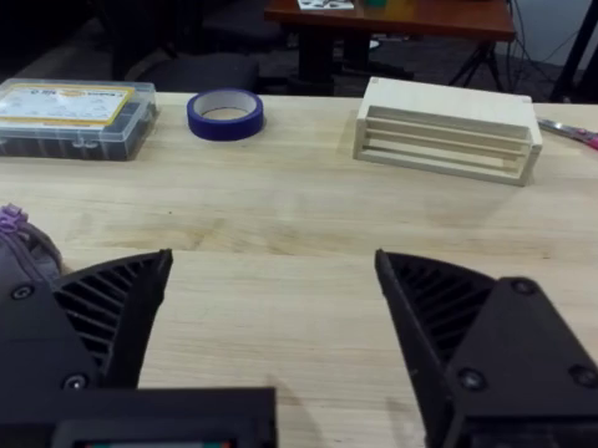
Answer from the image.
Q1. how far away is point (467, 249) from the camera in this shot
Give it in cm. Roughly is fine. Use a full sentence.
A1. From the lens, point (467, 249) is about 43 cm away.

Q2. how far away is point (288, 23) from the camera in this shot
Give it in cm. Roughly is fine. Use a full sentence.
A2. From the lens, point (288, 23) is about 132 cm away.

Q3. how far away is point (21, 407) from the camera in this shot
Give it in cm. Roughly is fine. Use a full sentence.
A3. From the lens, point (21, 407) is about 10 cm away.

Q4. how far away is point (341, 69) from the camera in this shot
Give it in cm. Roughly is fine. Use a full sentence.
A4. From the lens, point (341, 69) is about 242 cm away.

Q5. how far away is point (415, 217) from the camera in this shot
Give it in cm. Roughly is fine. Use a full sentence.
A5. From the lens, point (415, 217) is about 46 cm away.

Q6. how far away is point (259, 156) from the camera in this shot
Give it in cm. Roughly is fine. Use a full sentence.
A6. From the lens, point (259, 156) is about 53 cm away.

